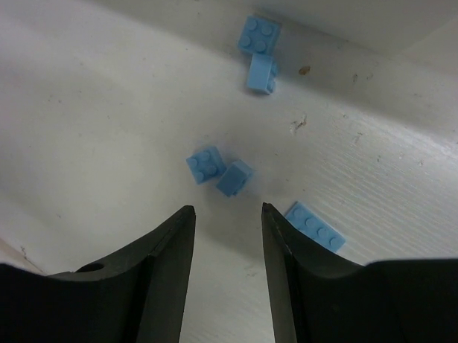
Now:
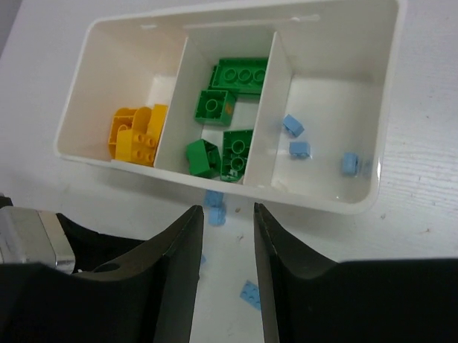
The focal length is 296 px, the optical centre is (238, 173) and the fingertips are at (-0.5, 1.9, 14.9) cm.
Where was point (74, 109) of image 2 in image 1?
out of view
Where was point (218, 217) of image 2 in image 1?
[268, 77]
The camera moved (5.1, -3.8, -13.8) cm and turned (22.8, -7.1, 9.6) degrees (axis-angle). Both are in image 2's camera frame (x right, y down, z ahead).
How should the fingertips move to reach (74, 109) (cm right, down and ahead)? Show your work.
Match in image 1: out of view, so can't triangulate
Estimated depth ≈ 28.2 cm
Right of the camera ≈ -15.9 cm
Down from the camera ≈ -6.1 cm
From the fingertips = (right, down, depth) - fingertips = (-15.9, -6.1, 28.2) - (-0.5, 1.9, 14.9) = (-15.4, -8.0, 13.3) cm
If I closed now, would that point be between the fingertips? no
